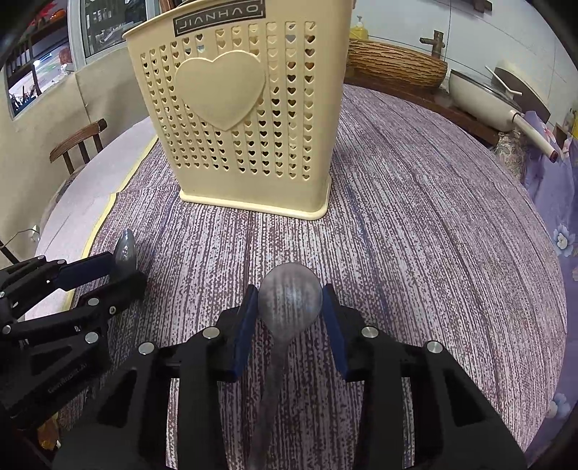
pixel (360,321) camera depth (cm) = 8.3
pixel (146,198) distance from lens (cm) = 18.8
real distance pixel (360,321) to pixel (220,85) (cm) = 13.5
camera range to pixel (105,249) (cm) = 14.9
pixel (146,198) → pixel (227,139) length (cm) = 12.3
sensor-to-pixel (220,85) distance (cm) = 9.7
